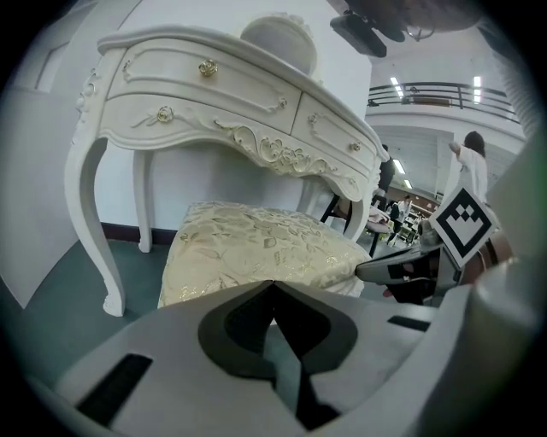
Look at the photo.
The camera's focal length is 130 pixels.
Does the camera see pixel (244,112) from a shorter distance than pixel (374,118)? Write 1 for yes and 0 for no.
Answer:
1
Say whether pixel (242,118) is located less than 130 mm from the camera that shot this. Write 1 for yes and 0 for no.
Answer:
0
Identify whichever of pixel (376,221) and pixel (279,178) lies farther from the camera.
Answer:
pixel (279,178)
